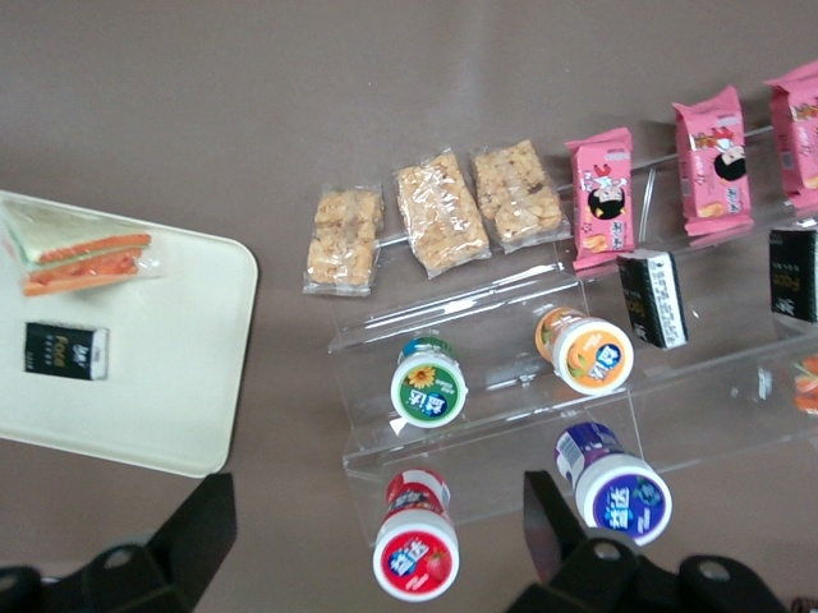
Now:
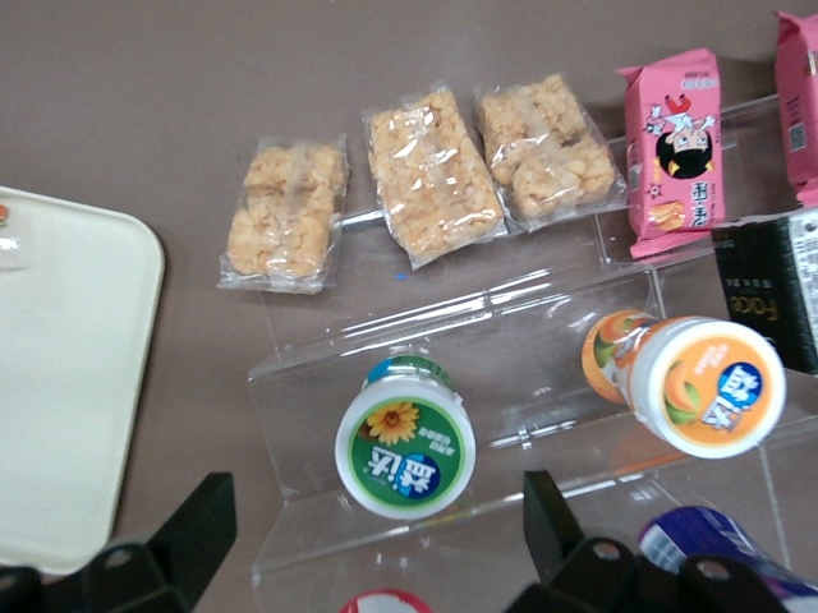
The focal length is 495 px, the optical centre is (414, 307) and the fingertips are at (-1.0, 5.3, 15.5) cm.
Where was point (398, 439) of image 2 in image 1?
[424, 385]
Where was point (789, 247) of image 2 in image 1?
[648, 276]
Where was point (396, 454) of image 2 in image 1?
[423, 393]
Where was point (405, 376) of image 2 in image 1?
[426, 351]
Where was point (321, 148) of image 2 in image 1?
[365, 194]
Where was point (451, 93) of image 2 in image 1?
[454, 155]
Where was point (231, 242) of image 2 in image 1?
[310, 262]
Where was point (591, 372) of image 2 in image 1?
[540, 346]
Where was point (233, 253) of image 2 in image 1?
[311, 270]
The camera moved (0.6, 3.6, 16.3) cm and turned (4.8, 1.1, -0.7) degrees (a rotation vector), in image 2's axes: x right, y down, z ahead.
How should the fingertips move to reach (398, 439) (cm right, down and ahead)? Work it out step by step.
Same point in image 1: (424, 385)
Lens distortion: small, but the point shifts too little to triangulate reliably
Depth by eye ≈ 18.8 cm
Right of the camera = (x − centre x) × depth ÷ focal length = (398 − 414) × 18.8 ÷ 495 = -0.6 cm
Down from the camera = (y − centre y) × depth ÷ focal length = (439 − 307) × 18.8 ÷ 495 = 5.0 cm
Offset = (right, down, depth) − fingertips = (-0.6, 5.0, 18.8) − (-1.0, 5.3, 15.5) = (0.4, -0.3, 3.3) cm
Between the fingers? no
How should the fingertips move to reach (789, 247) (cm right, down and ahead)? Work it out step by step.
Same point in image 1: (648, 276)
Lens distortion: small
Corrected for the turn = (648, 276) rotated by (-4.8, -1.1, 0.7) degrees = (636, 320)
Shift in x = 636 − 789 = -153 px
Pixels from centre = 636 − 414 = 222 px
Depth = (focal length × move right − pixels from centre × move ahead) ÷ shift = (495 × 0.6 − 222 × 16.3) ÷ (-153) = (297 − 3618.6) ÷ (-153) = -3321.6 ÷ (-153) = 21.7 cm
Right of the camera ≈ 16.7 cm
Down from the camera ≈ -2.7 cm
Offset = (right, down, depth) − fingertips = (16.7, -2.7, 21.7) − (-1.0, 5.3, 15.5) = (17.7, -8.0, 6.2) cm
Between the fingers? no
